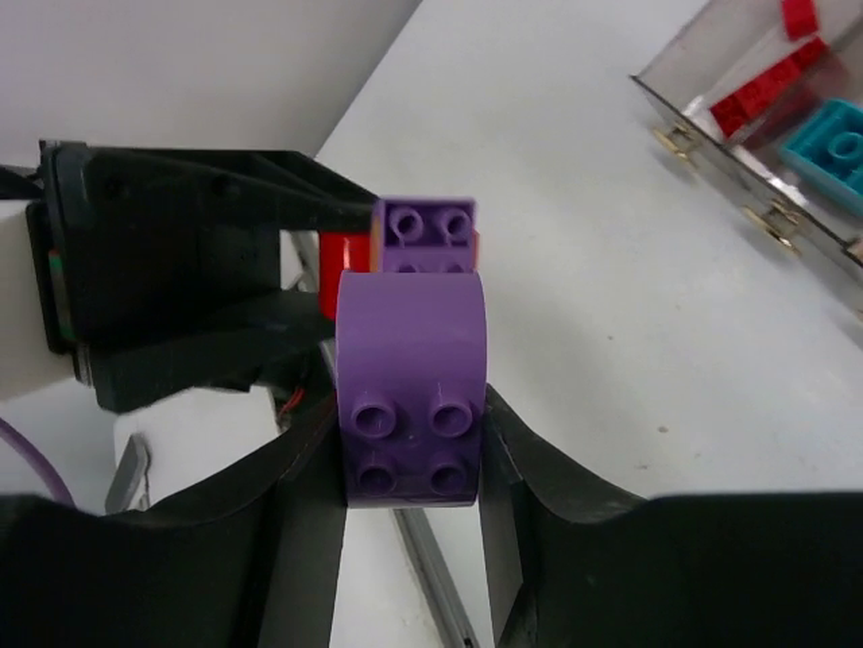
Based on the photo, the length of the purple brick near column 409, row 330 is estimated at 5.5 centimetres.
The real-world width of the purple brick near column 409, row 330 is close to 3.2 centimetres.
Of the purple brick near column 409, row 330 and the red lego near column 798, row 26, the one nearer the lens is the purple brick.
